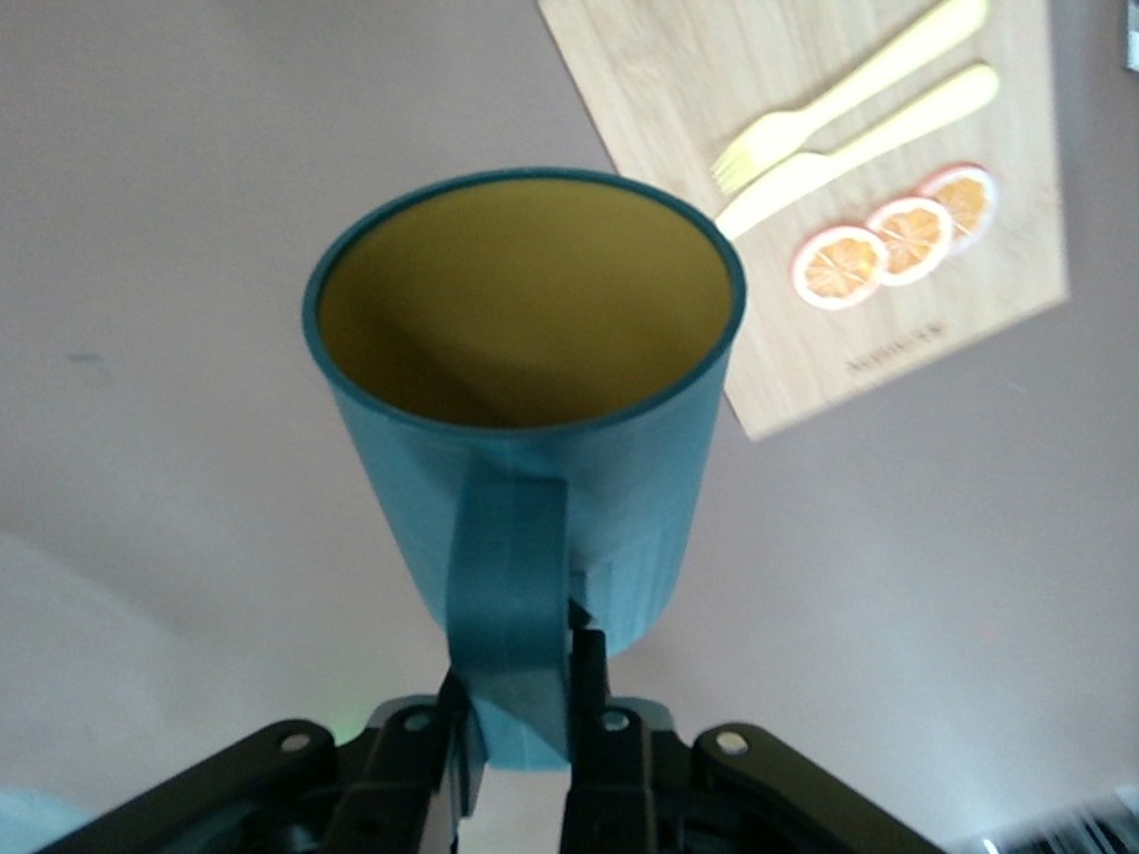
> For an observer way out past the handle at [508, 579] and the mug, facing the camera, which would be the background object, the mug or the handle?
The handle
> Suppose the wrist-camera picture is spun 180 degrees. Of the mug or the handle, which ends up closer to the image's bottom?
The mug
> If your eyes travel up the frame, which of the mug or the handle is the final one they meet?
The mug
